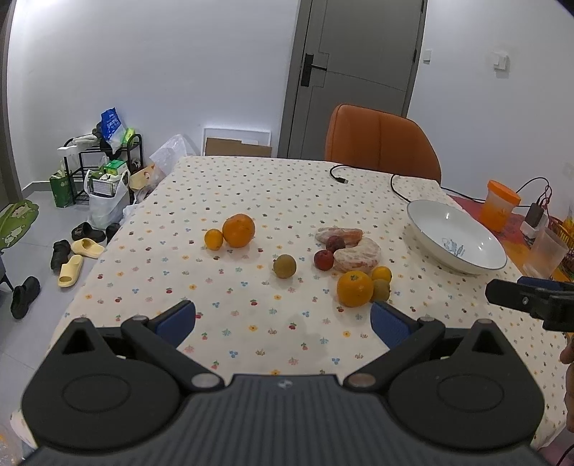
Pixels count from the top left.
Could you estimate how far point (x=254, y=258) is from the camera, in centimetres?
Along the camera's viewing axis, point (x=254, y=258) is 31.9 cm out.

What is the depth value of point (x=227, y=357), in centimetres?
The z-distance from the camera to point (x=227, y=357) is 20.7 cm.

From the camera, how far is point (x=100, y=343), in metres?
The camera sees point (x=100, y=343) at a depth of 0.065 m.

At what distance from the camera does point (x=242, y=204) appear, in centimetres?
The distance from the camera to point (x=242, y=204) is 42.3 cm.

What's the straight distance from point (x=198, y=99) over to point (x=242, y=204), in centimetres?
Point (x=198, y=99) and point (x=242, y=204) sit about 150.0 cm from each other.

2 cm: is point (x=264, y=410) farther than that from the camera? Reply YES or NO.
YES.

